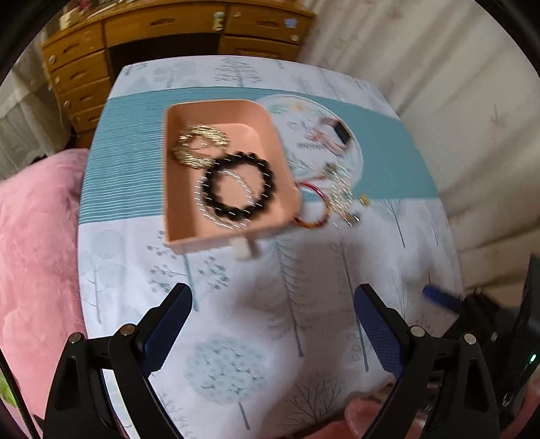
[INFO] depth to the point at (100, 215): 0.192 m.
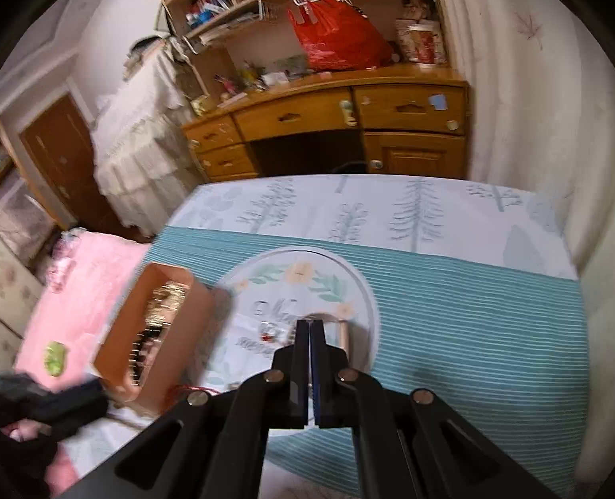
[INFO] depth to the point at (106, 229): 2.380 m.
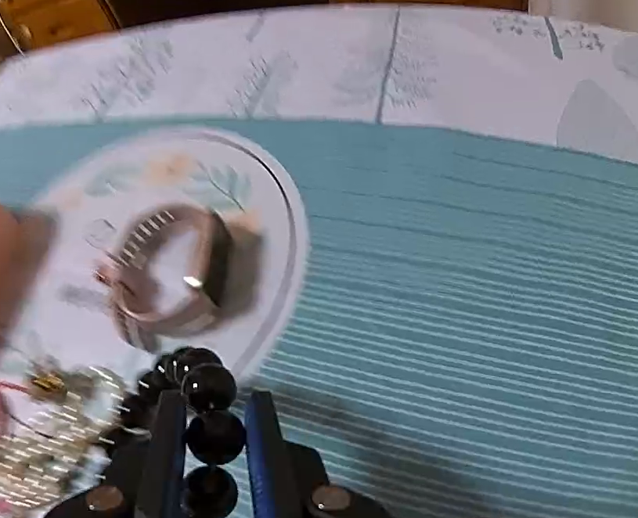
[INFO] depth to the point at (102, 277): 0.230 m.
